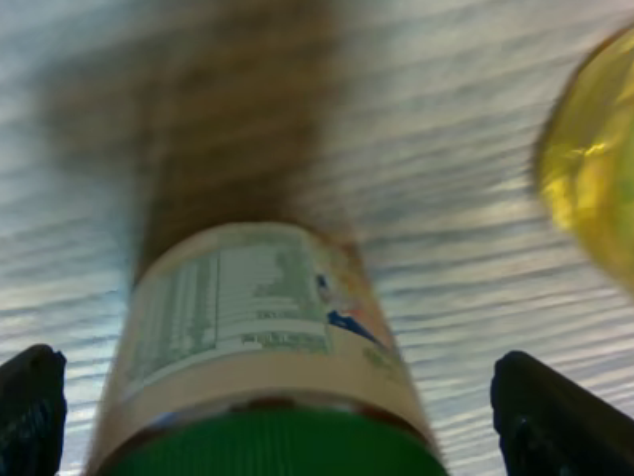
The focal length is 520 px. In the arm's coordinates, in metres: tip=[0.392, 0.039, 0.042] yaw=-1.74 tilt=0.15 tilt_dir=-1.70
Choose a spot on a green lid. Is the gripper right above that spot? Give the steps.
Green lid: at (281, 441)
Where the gripper would land: (267, 250)
Gap right in the picture ≈ -0.004 m
Gap up in the picture ≈ 0.010 m (measured in the arm's xy plane; from this camera angle, the point appears below the landing spot)
Picture right, in the arm's axes = (cos(yaw), sin(yaw)) = (cos(-1.74), sin(-1.74)) = (-0.168, -0.986)
Picture up, in the arm's axes = (-sin(yaw), cos(yaw)) = (0.986, -0.168)
Move = gap right * picture right + gap up * picture up = -0.004 * (-0.168, -0.986) + 0.010 * (0.986, -0.168) = (0.011, 0.002) m
Goal = tip + move = (0.392, 0.039) + (0.011, 0.002) = (0.403, 0.041) m
Distance to move = sqrt(0.011^2 + 0.002^2) = 0.011 m
Lined up (within 0.02 m)? 0.011 < 0.02, so yes
